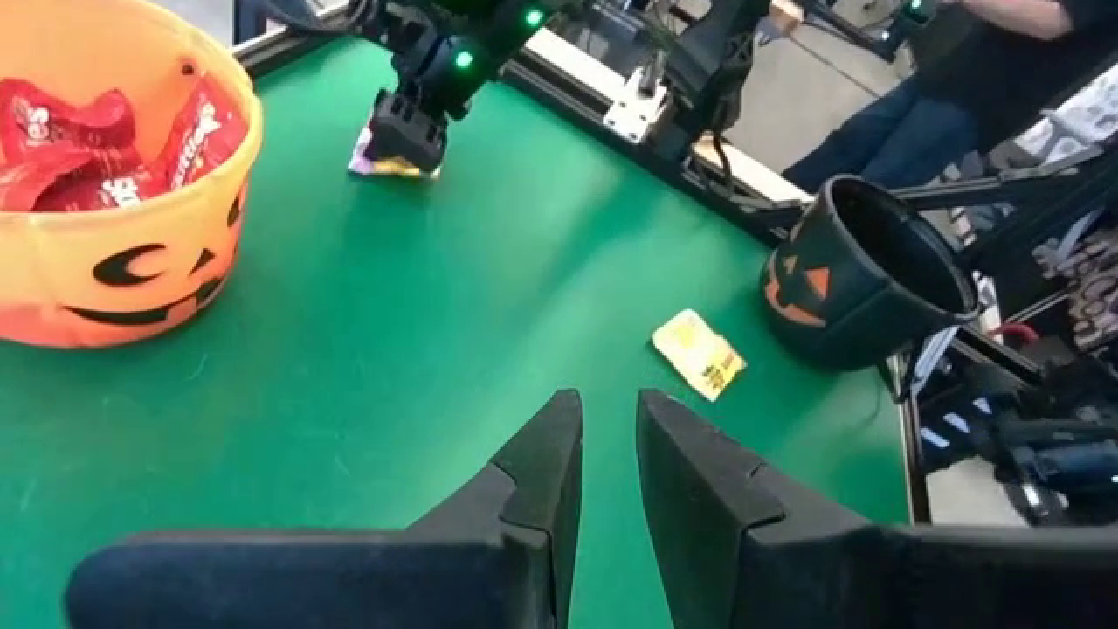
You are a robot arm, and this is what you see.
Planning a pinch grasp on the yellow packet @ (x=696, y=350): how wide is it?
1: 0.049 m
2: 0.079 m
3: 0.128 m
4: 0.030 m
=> 2
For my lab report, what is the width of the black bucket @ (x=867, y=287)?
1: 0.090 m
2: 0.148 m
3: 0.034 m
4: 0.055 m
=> 2
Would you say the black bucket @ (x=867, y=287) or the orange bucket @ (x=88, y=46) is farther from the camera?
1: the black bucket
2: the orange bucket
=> 1
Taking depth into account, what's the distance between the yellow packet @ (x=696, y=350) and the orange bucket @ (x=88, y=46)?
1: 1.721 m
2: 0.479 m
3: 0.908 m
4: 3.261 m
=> 2
